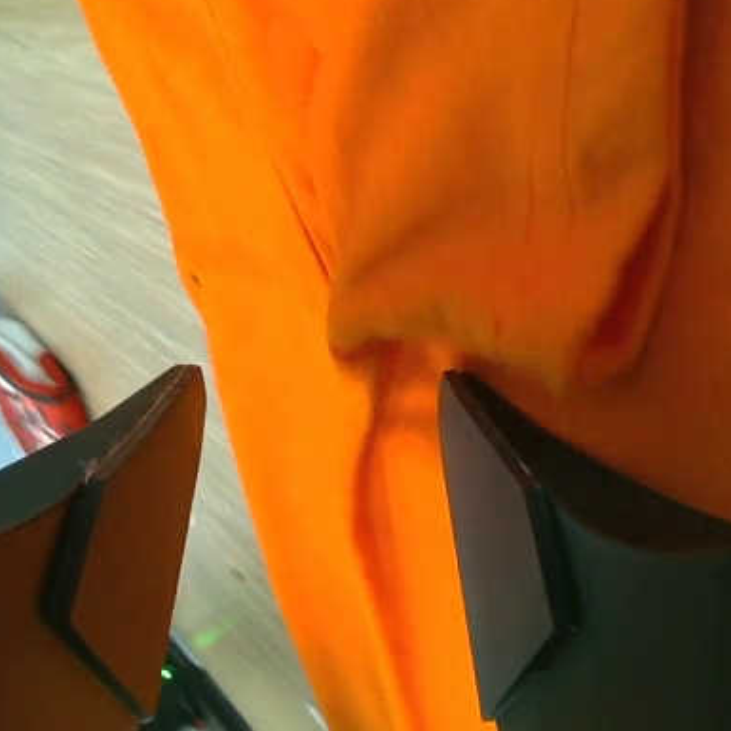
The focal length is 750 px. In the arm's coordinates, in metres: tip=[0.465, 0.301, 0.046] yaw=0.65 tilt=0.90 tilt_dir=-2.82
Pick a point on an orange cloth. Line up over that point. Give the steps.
Orange cloth: at (393, 54)
Going straight down, the gripper lands at: (357, 357)
Error right in the image ≈ 0.009 m
Error up in the image ≈ 0.066 m
Image right, in the arm's axes = (cos(yaw), sin(yaw)) = (cos(0.65), sin(0.65)) = (0.796, 0.605)
Image up, in the arm's axes = (-sin(yaw), cos(yaw)) = (-0.605, 0.796)
Move = error right × image right + error up × image up = 0.009 × (0.796, 0.605) + 0.066 × (-0.605, 0.796) = (-0.033, 0.058) m
Goal = tip + move = (0.465, 0.301) + (-0.033, 0.058) = (0.432, 0.359) m
Distance to move = √((-0.033)² + 0.058²) = 0.067 m
Already lined up (within 0.02 m)? 0.067 ≥ 0.02, so no
